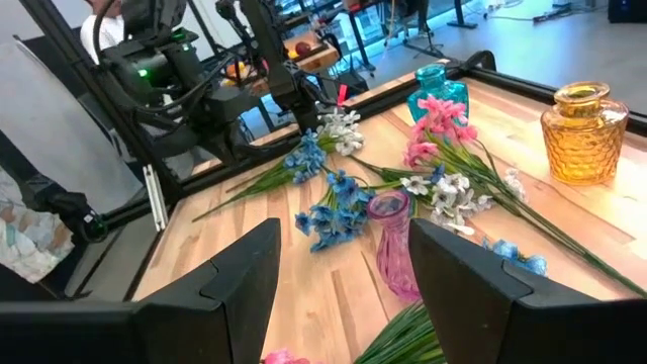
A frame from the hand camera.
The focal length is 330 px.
With respect to the gripper's fingertips, which is farther: the blue flower at [301, 218] or the pink vase at [389, 203]?
A: the pink vase
B: the blue flower
Answer: B
Hey, how would you shift the blue flower at [301, 218] so it ends up where the blue vase at [446, 90] is? Use the camera's left/right, up/down and forward/back.
A: left by 20.9 cm, down by 18.1 cm, forward by 5.8 cm
B: right by 20.9 cm, down by 18.1 cm, forward by 5.8 cm
C: left by 20.9 cm, up by 18.1 cm, forward by 5.8 cm
D: right by 20.9 cm, up by 18.1 cm, forward by 5.8 cm
Answer: D
